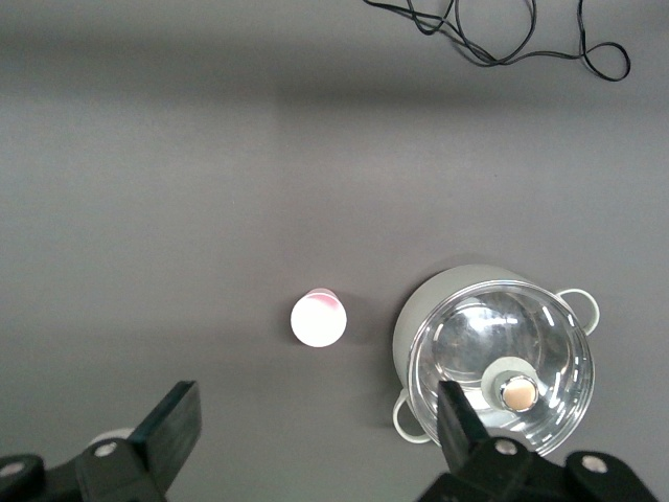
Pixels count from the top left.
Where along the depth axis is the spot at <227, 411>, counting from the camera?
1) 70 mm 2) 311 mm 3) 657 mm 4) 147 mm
3) 657 mm
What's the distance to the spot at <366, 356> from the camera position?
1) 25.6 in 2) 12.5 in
1) 25.6 in
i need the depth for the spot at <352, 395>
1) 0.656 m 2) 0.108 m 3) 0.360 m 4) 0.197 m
1) 0.656 m
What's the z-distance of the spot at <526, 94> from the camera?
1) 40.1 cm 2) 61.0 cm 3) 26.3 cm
2) 61.0 cm
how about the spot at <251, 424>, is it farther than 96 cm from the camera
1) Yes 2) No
2) No
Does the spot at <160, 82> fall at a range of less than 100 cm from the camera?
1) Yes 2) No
1) Yes
